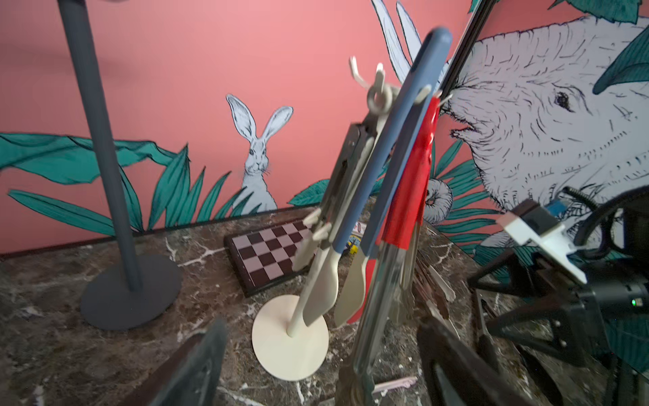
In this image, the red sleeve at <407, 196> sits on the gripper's right.
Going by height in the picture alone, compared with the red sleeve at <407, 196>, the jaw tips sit lower.
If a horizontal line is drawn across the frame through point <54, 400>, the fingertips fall above it.
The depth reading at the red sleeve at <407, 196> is 7.6 inches.
